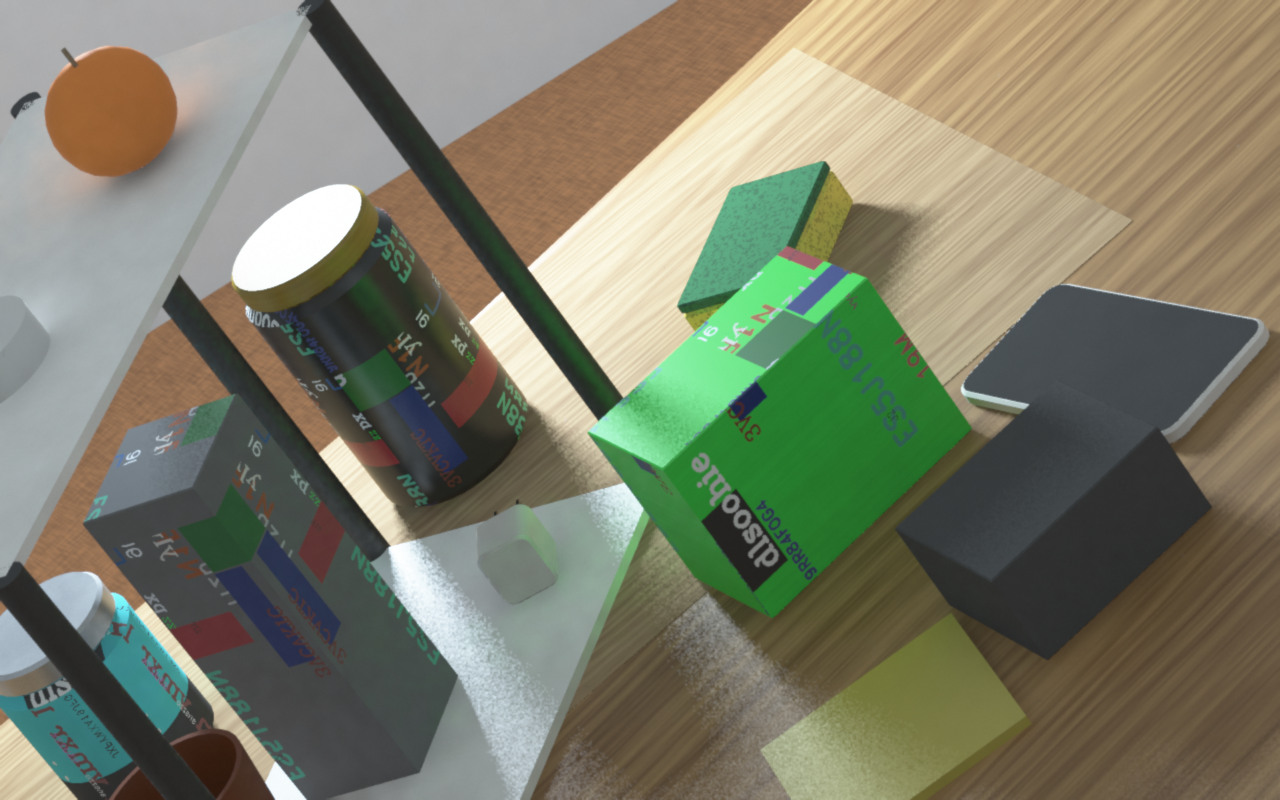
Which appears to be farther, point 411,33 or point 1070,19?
point 411,33

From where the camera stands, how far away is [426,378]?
2790mm

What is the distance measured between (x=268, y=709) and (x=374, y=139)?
8.714 feet

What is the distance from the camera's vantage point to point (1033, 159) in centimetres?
276.3

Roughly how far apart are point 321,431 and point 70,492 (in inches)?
12.17

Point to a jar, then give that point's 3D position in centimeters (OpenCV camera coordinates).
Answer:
[64,711], at (-28.0, 15.2, 272.7)

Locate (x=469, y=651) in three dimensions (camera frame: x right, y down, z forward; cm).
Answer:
(-8.2, 12.1, 269.4)

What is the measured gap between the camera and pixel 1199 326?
2.547m

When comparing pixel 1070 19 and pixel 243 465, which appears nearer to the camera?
pixel 243 465

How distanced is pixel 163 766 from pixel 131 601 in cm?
258.6

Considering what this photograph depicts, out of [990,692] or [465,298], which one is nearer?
[990,692]

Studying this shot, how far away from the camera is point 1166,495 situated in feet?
7.985

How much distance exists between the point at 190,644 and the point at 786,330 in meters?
0.317

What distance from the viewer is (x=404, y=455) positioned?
2.808 metres

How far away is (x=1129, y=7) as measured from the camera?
282.4cm

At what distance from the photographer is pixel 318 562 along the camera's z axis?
2.611 m

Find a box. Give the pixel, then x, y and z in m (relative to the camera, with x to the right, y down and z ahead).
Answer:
(1053, 518), at (0.178, 0.051, 2.414)

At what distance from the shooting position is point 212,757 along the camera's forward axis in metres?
2.570

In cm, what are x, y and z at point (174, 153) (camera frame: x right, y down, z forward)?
(-21.1, -11.2, 253.8)
